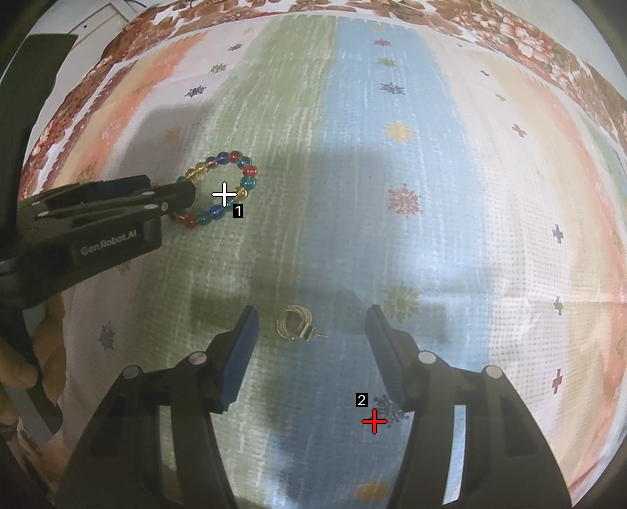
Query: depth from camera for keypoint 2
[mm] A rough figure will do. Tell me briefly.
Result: 99 mm or so.
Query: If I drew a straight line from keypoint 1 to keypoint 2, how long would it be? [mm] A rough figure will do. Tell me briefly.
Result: Just about 162 mm.
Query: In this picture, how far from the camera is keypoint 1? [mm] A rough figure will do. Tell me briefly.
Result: That's 146 mm.
